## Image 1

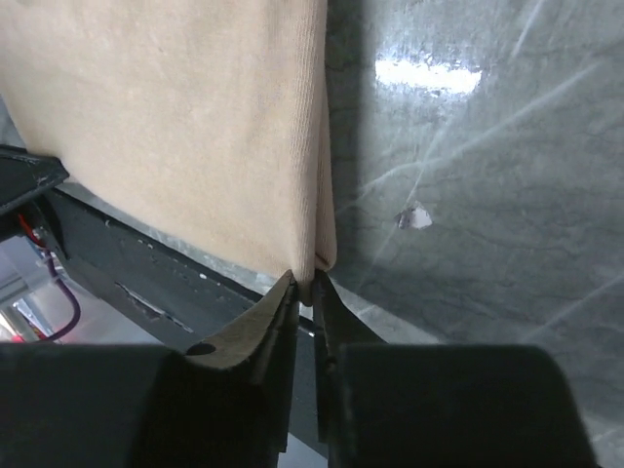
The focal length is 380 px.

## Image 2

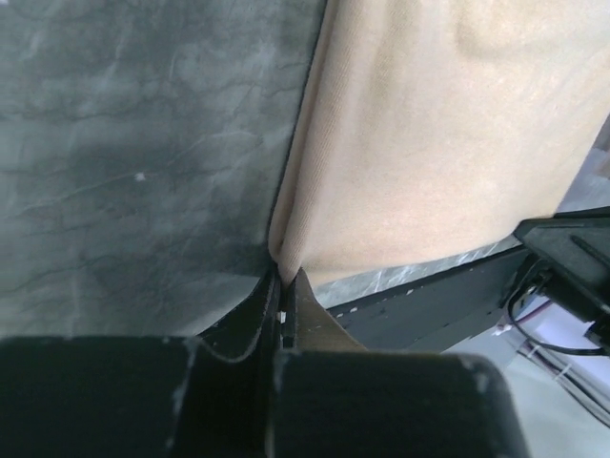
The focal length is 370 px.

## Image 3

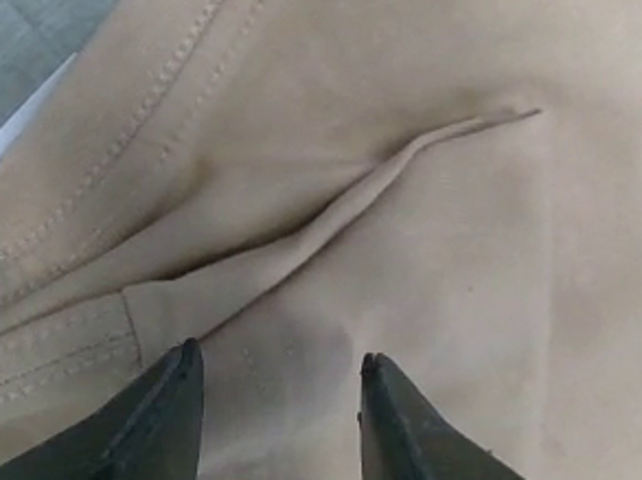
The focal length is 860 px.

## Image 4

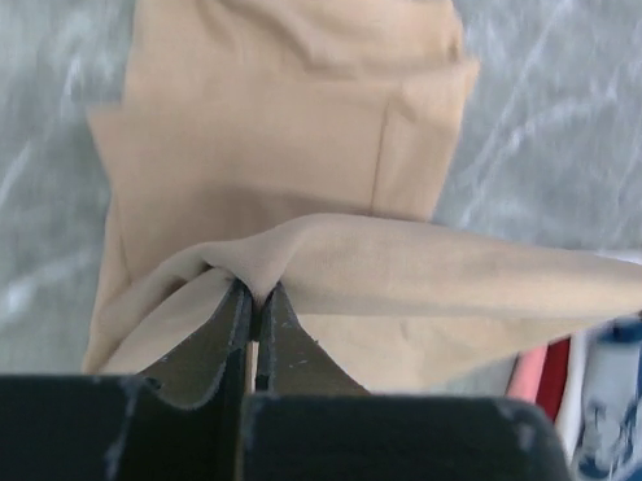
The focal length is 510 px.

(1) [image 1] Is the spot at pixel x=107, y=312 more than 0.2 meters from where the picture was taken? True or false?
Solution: True.
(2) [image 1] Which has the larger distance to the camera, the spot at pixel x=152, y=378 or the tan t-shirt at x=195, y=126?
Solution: The tan t-shirt at x=195, y=126.
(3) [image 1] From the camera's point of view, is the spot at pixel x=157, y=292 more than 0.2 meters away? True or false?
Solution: True.
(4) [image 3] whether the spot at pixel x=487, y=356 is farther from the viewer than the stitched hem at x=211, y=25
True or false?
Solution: True.
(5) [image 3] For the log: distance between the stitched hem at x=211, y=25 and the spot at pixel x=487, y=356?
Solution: 0.100 meters.
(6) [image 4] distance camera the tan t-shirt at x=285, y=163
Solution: 0.301 meters.
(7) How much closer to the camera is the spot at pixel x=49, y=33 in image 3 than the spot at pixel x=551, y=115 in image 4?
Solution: 0.290 meters.
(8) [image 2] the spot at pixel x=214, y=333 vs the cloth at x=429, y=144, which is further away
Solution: The cloth at x=429, y=144.
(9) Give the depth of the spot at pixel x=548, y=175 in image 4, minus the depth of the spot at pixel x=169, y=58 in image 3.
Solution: 0.305 meters.
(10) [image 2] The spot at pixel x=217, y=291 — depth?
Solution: 0.141 meters.
